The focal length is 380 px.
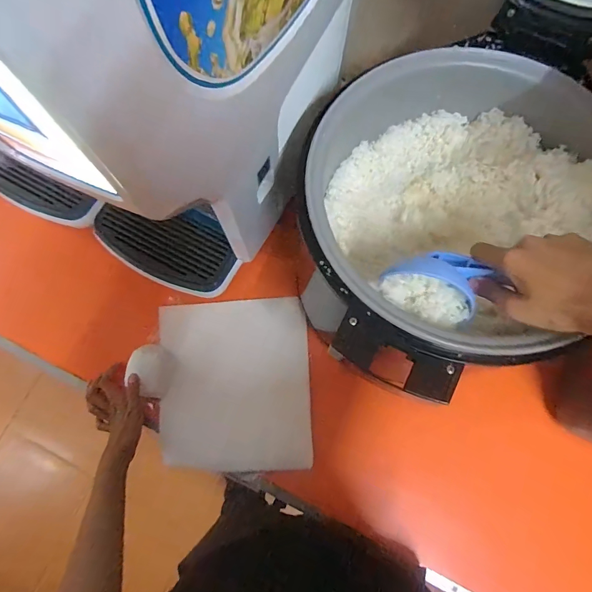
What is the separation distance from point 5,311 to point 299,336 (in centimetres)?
88.4

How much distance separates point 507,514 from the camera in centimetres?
69.6

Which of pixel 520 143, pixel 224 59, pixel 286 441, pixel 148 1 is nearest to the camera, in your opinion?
pixel 148 1

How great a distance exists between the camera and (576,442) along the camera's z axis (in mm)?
655

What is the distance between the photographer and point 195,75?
0.888ft

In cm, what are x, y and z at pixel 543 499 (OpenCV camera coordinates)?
(43.2, 35.5, 66.1)

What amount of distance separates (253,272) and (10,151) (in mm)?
443

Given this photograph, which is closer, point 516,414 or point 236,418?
point 236,418

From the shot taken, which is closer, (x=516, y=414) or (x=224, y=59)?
(x=224, y=59)

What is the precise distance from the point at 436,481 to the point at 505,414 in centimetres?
20.4

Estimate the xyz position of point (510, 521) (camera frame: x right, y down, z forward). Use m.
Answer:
(0.391, 0.411, 0.689)

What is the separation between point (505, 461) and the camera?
2.396ft

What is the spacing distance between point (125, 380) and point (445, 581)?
0.589m

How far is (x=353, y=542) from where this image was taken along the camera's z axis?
482 millimetres

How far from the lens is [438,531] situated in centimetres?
76.2

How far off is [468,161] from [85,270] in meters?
1.071

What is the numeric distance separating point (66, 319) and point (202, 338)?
0.731 m

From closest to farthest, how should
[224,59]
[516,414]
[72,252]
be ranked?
[224,59], [516,414], [72,252]

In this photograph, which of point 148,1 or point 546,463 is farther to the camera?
point 546,463

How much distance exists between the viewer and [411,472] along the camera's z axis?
82.7cm

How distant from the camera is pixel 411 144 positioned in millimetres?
537

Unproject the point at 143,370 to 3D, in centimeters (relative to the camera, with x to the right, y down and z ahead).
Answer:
(-24.8, 12.0, 61.1)

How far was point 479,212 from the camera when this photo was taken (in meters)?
0.497
